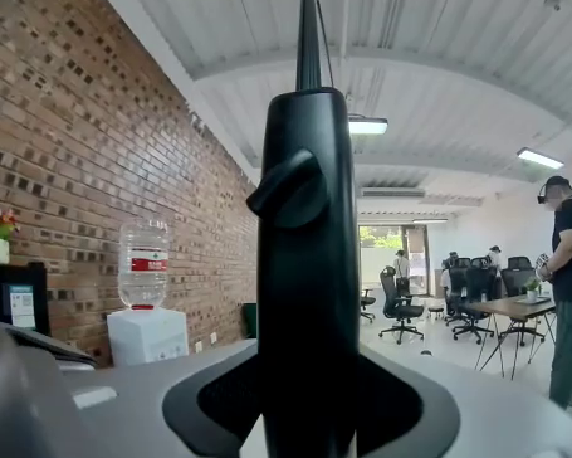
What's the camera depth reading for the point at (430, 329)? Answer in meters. 2.04 metres
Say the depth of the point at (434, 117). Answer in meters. 1.58 metres
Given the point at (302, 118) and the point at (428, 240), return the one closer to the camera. the point at (302, 118)
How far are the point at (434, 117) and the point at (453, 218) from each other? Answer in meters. 3.17 metres
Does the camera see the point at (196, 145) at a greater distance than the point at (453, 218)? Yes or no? no
